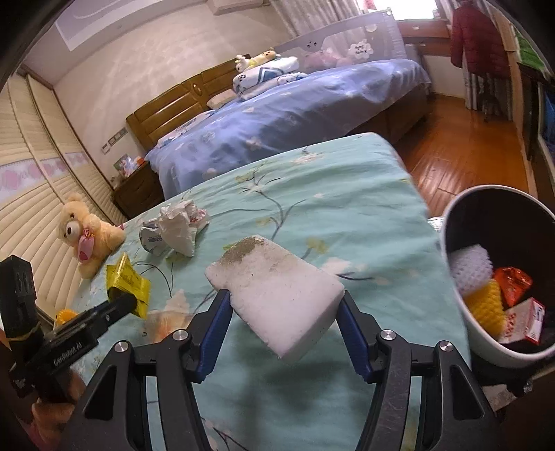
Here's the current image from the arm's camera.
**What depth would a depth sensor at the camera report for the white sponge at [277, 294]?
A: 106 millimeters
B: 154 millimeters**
A: 106 millimeters

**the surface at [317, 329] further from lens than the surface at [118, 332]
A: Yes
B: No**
B: No

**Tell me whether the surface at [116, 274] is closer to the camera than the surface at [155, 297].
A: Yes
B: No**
A: Yes

